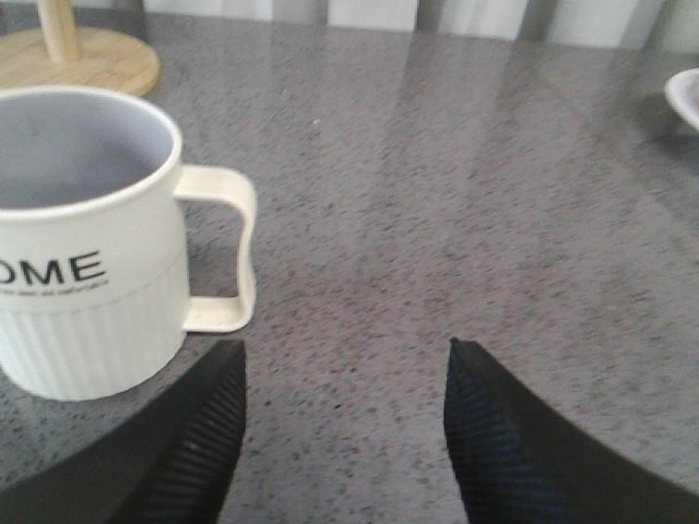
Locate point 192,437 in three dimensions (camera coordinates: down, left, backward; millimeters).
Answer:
(28, 23, -80)

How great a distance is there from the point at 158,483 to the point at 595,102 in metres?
0.54

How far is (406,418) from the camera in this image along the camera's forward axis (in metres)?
0.23

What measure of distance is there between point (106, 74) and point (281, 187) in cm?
17.3

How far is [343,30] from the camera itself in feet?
1.85

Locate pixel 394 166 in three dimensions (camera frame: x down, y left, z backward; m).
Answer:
(-0.058, -0.034, -0.378)

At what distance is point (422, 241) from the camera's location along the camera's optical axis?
1.048 feet

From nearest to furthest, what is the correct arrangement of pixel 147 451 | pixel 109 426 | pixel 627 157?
pixel 147 451 < pixel 109 426 < pixel 627 157

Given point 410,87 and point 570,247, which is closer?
point 570,247

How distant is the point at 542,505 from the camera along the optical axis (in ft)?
0.22

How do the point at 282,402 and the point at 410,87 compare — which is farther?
the point at 410,87

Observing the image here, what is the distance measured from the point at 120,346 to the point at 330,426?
0.287 feet

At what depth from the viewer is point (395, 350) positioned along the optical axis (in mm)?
255

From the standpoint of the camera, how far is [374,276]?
0.29 meters

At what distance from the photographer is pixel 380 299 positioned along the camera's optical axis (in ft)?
0.92

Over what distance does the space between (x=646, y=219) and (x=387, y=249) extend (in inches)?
7.40

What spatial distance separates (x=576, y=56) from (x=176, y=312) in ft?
1.79

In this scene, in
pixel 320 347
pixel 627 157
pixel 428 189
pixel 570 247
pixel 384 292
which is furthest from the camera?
pixel 627 157

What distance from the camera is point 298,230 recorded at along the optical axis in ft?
1.02

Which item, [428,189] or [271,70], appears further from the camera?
[271,70]

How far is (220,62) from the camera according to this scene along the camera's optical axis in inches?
18.43

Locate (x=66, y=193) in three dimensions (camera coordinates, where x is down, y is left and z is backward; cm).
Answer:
(-2.4, 12.0, -23.2)

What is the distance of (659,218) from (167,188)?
1.088 feet
